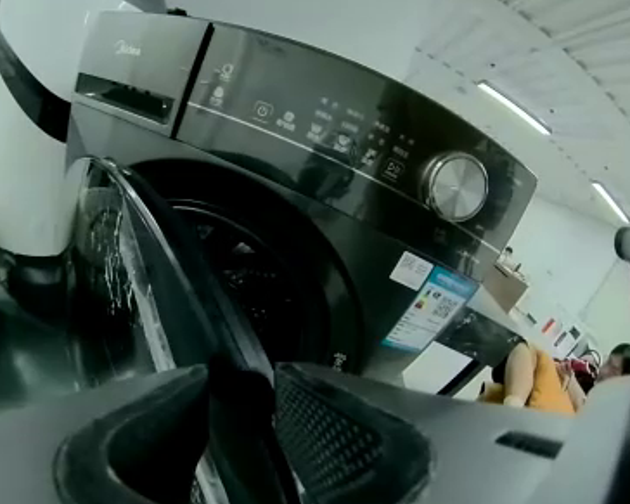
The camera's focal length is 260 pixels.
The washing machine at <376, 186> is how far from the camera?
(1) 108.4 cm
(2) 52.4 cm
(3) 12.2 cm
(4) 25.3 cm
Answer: (4) 25.3 cm
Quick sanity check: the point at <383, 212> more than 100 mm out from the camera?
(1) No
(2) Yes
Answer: (2) Yes
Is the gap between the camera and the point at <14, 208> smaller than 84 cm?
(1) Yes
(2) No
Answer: (1) Yes
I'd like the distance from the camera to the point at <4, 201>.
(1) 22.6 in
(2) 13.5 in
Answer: (2) 13.5 in
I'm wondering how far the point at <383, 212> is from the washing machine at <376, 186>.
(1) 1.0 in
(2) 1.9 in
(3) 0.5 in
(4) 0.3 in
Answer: (1) 1.0 in
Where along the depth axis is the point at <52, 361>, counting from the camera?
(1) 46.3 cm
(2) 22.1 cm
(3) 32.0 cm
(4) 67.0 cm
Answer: (1) 46.3 cm
